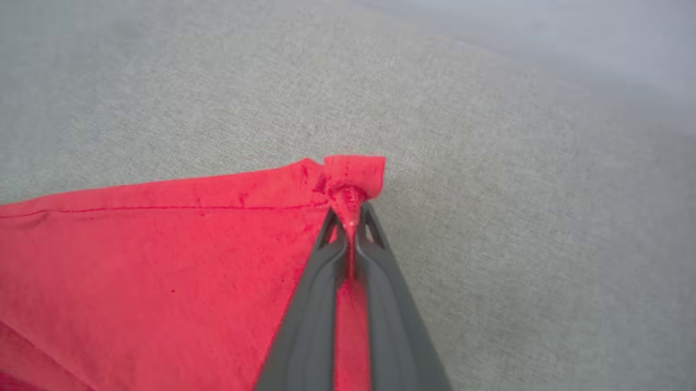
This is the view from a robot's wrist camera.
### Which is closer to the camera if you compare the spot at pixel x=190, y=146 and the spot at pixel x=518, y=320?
The spot at pixel x=518, y=320

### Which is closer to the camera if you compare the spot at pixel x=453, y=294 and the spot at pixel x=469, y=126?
The spot at pixel x=453, y=294

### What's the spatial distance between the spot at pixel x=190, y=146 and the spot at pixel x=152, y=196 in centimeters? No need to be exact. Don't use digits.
Five centimetres

